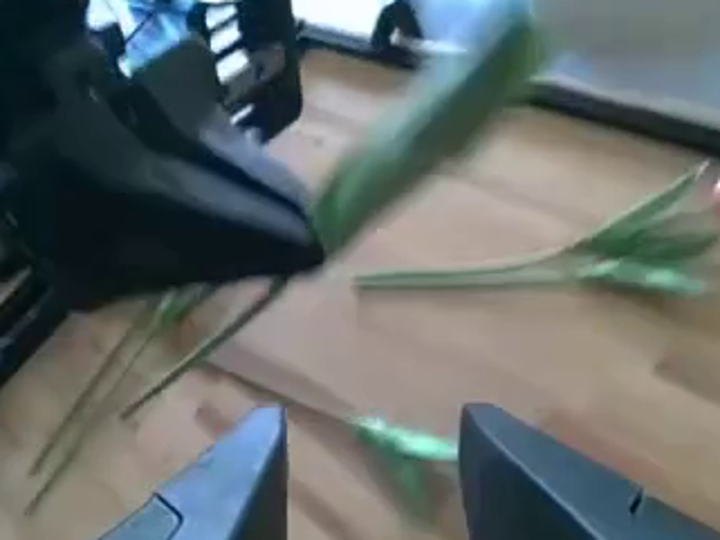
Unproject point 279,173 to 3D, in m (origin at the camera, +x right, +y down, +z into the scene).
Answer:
(-0.021, -0.025, 0.188)

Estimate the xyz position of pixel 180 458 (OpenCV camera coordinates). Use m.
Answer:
(-0.152, 0.160, 0.602)

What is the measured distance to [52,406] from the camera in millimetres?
686

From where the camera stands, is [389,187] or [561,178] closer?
[389,187]

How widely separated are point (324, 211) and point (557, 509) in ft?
0.37

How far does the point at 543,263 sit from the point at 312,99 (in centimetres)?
34.6

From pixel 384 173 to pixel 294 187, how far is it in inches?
1.13

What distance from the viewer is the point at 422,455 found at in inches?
20.90

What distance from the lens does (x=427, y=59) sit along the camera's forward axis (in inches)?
30.09

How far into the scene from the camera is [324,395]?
590mm

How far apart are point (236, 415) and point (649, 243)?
353mm

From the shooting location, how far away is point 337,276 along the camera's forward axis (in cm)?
65.4

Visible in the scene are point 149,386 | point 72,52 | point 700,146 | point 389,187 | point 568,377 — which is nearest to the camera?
point 389,187

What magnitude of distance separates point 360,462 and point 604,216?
0.28 m

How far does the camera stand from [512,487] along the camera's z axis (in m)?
0.08

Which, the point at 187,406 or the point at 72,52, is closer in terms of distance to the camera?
the point at 72,52

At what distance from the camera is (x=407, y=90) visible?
0.76 m

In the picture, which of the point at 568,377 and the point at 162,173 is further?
the point at 568,377

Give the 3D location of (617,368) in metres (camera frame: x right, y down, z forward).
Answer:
(0.181, 0.070, 0.520)

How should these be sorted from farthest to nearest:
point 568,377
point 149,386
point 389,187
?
1. point 149,386
2. point 568,377
3. point 389,187

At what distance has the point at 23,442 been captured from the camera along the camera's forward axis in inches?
26.51

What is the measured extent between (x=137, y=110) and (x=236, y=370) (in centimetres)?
45.3

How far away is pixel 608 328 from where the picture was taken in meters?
0.54
